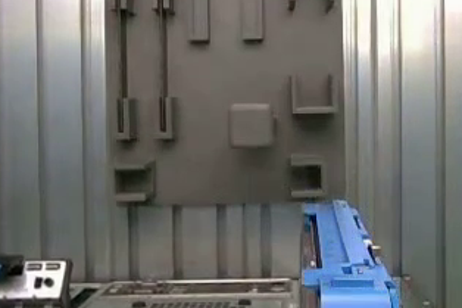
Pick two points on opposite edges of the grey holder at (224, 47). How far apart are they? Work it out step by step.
Physical size ≈ 20.5 cm
Edge pixels: (108, 82), (342, 80)
Size in the image = sqrt((342 - 108)^2 + (82 - 80)^2) = 234 px
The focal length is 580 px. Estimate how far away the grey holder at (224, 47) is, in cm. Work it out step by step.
Depth = focal length * physical size / size in the image = 580 * 20.5 / 234 = 50.8 cm
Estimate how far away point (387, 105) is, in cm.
52.8
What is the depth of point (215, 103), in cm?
51.5
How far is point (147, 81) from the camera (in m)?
0.511
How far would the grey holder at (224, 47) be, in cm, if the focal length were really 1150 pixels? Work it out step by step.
Depth = focal length * physical size / size in the image = 1150 * 20.5 / 234 = 100.7 cm
